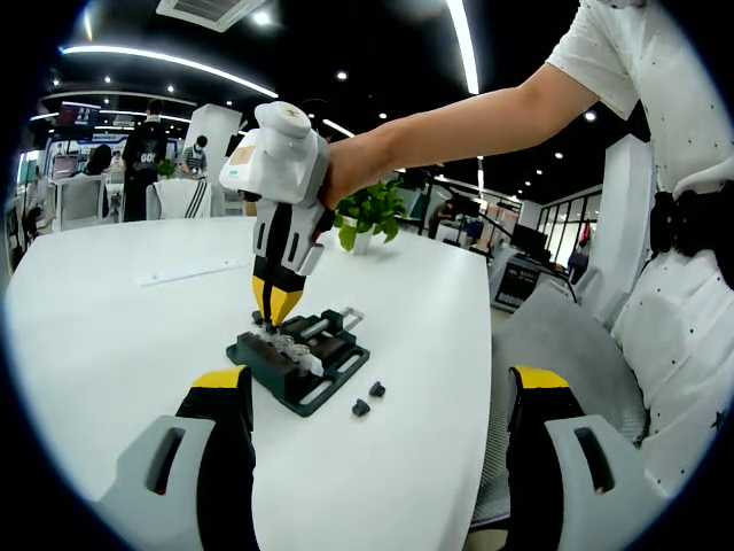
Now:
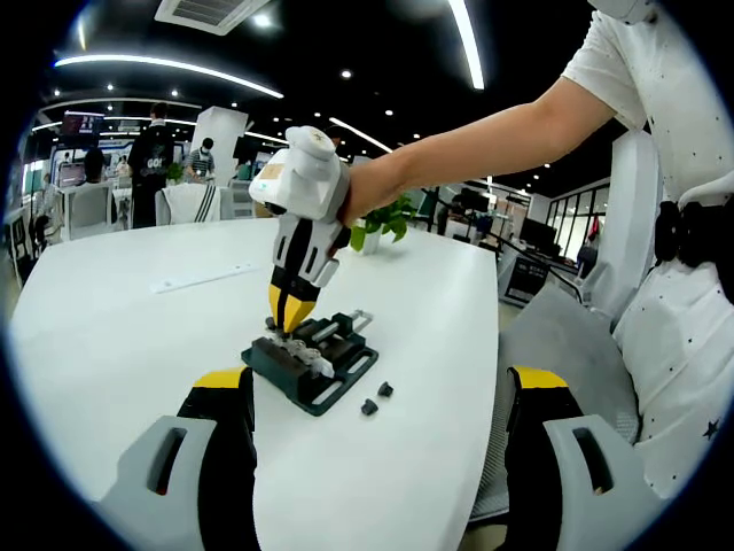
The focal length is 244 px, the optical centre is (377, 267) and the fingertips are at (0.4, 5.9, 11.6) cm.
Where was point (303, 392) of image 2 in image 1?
[290, 390]
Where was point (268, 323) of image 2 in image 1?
[255, 317]
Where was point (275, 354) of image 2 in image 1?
[262, 350]
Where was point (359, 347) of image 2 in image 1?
[349, 345]
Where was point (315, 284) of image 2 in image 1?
[300, 272]
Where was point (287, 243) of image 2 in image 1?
[266, 231]
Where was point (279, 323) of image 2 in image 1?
[266, 316]
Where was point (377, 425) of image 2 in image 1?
[369, 426]
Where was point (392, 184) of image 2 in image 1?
[378, 160]
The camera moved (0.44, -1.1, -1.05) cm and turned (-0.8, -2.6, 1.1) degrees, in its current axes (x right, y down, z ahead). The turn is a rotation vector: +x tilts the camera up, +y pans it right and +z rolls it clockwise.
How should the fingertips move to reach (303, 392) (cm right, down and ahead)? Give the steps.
Same point in image 1: (290, 390)
Lens distortion: too large to triangulate
Estimated depth ≈ 22.9 cm
Right of the camera ≈ -7.9 cm
Down from the camera ≈ 13.4 cm
Offset = (right, down, depth) − fingertips = (-7.9, 13.4, 22.9) − (0.4, 5.9, 11.6) = (-8.3, 7.5, 11.3) cm
If I closed now, would that point be between the fingertips? no
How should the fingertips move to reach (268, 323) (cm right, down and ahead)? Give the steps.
Same point in image 1: (255, 317)
Lens distortion: small
Corrected for the turn = (255, 317) rotated by (0.8, 2.6, -1.1) degrees = (270, 315)
Parallax in y = 315 − 323 = -8 px, too small to triangulate
Estimated depth ≈ 26.1 cm
Right of the camera ≈ -12.7 cm
Down from the camera ≈ 6.5 cm
Offset = (right, down, depth) − fingertips = (-12.7, 6.5, 26.1) − (0.4, 5.9, 11.6) = (-13.1, 0.6, 14.5) cm
If I closed now, would that point be between the fingertips? no
